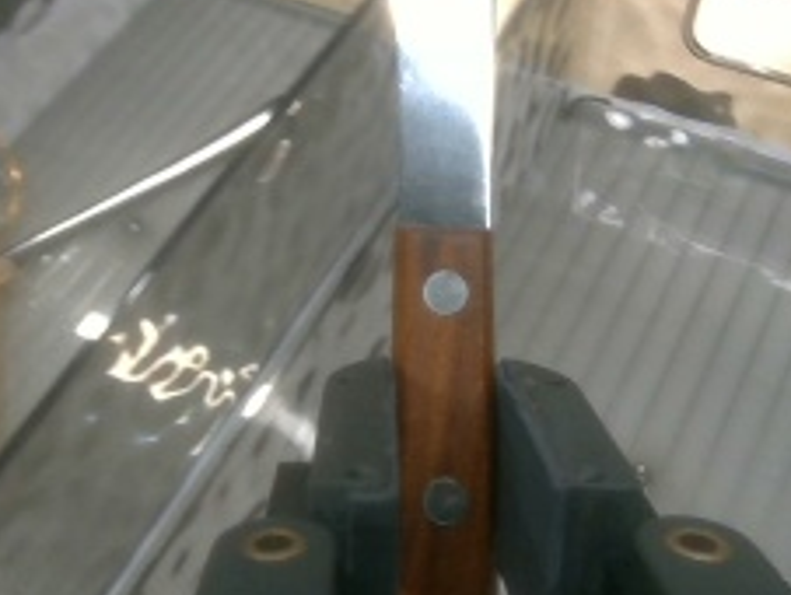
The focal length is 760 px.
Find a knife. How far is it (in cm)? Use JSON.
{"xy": [432, 260], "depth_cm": 8.8}
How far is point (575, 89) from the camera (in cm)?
27.2
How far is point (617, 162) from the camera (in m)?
0.261
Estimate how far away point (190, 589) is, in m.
0.160
